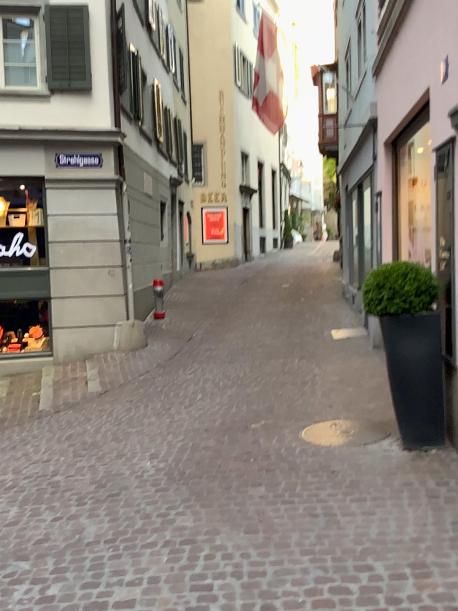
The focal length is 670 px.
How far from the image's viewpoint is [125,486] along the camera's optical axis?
446 centimetres

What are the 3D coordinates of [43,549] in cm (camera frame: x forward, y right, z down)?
(357, -99, 129)

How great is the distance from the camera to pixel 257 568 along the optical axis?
3.09 metres

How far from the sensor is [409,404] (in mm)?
4795

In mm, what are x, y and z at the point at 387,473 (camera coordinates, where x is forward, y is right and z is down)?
(4237, 988, 1051)

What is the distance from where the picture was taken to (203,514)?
12.5 ft

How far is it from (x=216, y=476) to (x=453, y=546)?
1718 millimetres

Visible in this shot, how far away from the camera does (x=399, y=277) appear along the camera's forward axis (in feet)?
16.0

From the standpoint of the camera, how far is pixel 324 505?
379 cm

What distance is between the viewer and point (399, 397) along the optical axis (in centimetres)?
480

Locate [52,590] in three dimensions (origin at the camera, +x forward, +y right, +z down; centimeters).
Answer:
(308, -81, 130)

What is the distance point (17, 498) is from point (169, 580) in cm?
179

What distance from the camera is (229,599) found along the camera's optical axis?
9.25 feet

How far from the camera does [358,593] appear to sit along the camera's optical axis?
2783 millimetres
